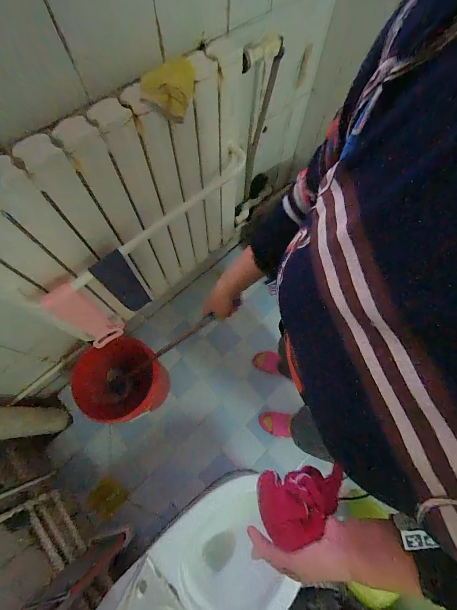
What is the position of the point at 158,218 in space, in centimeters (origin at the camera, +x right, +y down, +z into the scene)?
(-19.7, -24.2, 76.5)

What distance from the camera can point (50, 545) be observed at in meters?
0.867

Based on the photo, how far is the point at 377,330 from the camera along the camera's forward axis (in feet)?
0.625

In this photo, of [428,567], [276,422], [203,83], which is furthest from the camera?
[276,422]

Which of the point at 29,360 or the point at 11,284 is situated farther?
the point at 29,360

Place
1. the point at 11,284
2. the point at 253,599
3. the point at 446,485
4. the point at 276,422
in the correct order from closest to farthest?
the point at 446,485 → the point at 11,284 → the point at 253,599 → the point at 276,422

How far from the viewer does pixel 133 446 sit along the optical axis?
128.4cm

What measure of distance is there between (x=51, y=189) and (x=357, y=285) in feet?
2.061

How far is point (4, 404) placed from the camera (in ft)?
3.526

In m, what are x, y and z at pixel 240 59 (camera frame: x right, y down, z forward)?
(0.030, -0.611, 0.684)

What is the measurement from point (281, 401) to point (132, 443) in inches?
30.06

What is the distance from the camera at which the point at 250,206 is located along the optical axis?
142.1 centimetres

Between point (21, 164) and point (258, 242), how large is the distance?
125.9cm

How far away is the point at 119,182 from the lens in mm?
643

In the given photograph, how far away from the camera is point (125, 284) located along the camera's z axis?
78.3 cm

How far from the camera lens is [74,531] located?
945 millimetres

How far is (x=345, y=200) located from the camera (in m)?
0.217

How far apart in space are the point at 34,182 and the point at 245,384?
1177 mm

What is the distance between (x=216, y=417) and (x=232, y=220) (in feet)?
3.374

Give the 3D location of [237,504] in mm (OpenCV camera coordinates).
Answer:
(39, 815, 1064)

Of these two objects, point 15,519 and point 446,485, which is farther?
point 15,519

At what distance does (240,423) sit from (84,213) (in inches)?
45.44

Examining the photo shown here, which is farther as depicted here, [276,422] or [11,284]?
[276,422]
